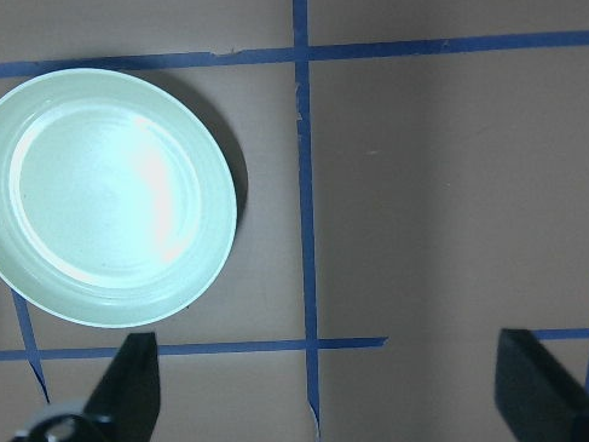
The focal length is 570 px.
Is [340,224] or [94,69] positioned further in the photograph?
[340,224]

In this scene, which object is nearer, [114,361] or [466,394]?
[114,361]

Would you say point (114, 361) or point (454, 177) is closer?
point (114, 361)

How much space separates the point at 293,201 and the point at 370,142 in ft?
0.239

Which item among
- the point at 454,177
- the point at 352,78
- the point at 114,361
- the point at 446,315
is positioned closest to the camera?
the point at 114,361

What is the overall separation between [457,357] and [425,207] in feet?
0.460

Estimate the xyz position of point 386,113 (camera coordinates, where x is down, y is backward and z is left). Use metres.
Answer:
(-0.077, -0.406, -0.066)

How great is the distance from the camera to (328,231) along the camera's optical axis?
0.439m

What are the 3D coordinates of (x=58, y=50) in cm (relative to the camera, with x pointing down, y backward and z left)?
(-11.9, -38.9, 16.5)

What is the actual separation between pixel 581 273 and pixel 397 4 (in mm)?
256

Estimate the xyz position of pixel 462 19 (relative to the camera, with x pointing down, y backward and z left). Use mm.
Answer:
(-136, -383, -114)

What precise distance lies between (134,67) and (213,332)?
0.721ft

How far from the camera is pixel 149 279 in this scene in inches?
17.42

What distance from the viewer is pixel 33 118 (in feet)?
1.298

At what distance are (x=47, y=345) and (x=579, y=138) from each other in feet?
1.484

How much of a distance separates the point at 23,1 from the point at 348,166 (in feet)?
0.830

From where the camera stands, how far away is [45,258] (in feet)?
1.430

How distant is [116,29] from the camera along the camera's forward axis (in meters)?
0.384

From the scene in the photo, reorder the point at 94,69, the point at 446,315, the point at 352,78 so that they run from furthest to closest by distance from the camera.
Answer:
the point at 446,315, the point at 352,78, the point at 94,69

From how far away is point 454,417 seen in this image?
1.655 feet

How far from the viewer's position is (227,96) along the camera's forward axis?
0.401 metres

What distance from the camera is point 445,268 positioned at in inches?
17.74

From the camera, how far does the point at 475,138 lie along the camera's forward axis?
0.412 m
